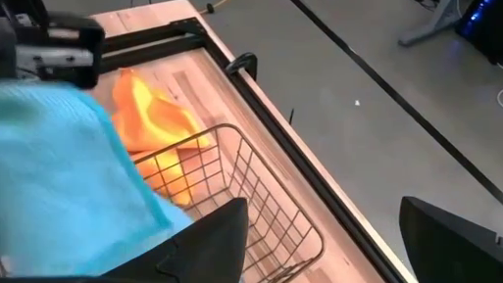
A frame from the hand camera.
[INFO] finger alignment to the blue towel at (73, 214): Left: 107 mm, down: 16 mm
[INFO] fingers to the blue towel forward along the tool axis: 24 mm
